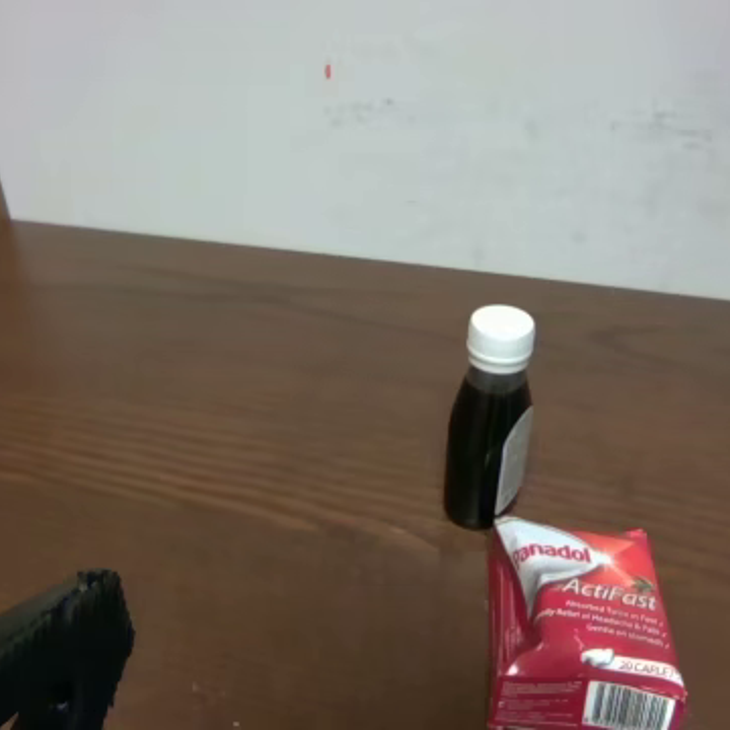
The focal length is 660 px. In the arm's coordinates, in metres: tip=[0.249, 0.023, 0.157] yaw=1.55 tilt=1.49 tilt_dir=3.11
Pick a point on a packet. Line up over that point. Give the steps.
Packet: at (585, 658)
Where the gripper would land: below the picture
Gap right in the picture ~ 0.068 m
Gap up in the picture ~ 0.085 m
Picture right, in the arm's axes = (cos(yaw), sin(yaw)) = (cos(1.55), sin(1.55)) = (0.021, 1.000)
Picture up, in the arm's axes = (-sin(yaw), cos(yaw)) = (-1.000, 0.021)
Move = gap right * picture right + gap up * picture up = 0.068 * (0.021, 1.000) + 0.085 * (-1.000, 0.021) = (-0.084, 0.070) m
New position = tip + move = (0.249, 0.023) + (-0.084, 0.070) = (0.165, 0.093) m
Length of the move = sqrt((-0.084)**2 + 0.070**2) = 0.109 m
Lined up to begin with (within 0.02 m)? 0.109 >= 0.02, so no
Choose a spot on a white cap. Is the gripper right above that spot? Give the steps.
White cap: at (503, 327)
Where the gripper would land: below the picture
Gap right in the picture ~ 0.041 m
Gap up in the picture ~ 0.197 m
Picture right, in the arm's axes = (cos(yaw), sin(yaw)) = (cos(1.55), sin(1.55)) = (0.021, 1.000)
Picture up, in the arm's axes = (-sin(yaw), cos(yaw)) = (-1.000, 0.021)
Move = gap right * picture right + gap up * picture up = 0.041 * (0.021, 1.000) + 0.197 * (-1.000, 0.021) = (-0.196, 0.045) m
New position = tip + move = (0.249, 0.023) + (-0.196, 0.045) = (0.053, 0.068) m
Length of the move = sqrt((-0.196)**2 + 0.045**2) = 0.201 m
Lined up (within 0.02 m)? 0.201 >= 0.02, so no
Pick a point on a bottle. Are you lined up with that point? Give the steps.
Bottle: at (489, 428)
Where the gripper would land: below the picture
Gap right in the picture ~ 0.039 m
Gap up in the picture ~ 0.188 m
Picture right, in the arm's axes = (cos(yaw), sin(yaw)) = (cos(1.55), sin(1.55)) = (0.021, 1.000)
Picture up, in the arm's axes = (-sin(yaw), cos(yaw)) = (-1.000, 0.021)
Move = gap right * picture right + gap up * picture up = 0.039 * (0.021, 1.000) + 0.188 * (-1.000, 0.021) = (-0.187, 0.043) m
New position = tip + move = (0.249, 0.023) + (-0.187, 0.043) = (0.062, 0.066) m
Length of the move = sqrt((-0.187)**2 + 0.043**2) = 0.192 m
Lined up (within 0.02 m)? 0.192 >= 0.02, so no
